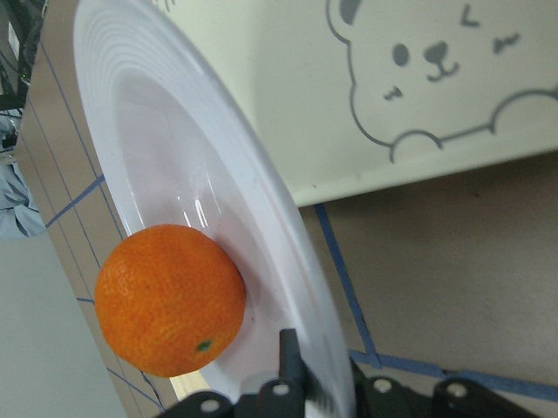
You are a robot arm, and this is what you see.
Question: Please report the distance between the lens and the spot at pixel x=141, y=36.
Answer: 13.9 cm

Question: I need to know: is the spot at pixel x=404, y=317 over 20 cm from the camera?
Answer: yes

Question: Give me the range from the camera to the spot at pixel x=32, y=113.
Answer: 84.8 cm

Question: If you measured from the camera, would the spot at pixel x=344, y=249 or the spot at pixel x=364, y=21 be closer?
Answer: the spot at pixel x=364, y=21

Question: How far from the spot at pixel x=131, y=184 is the spot at pixel x=32, y=113?
Answer: 76.7 cm

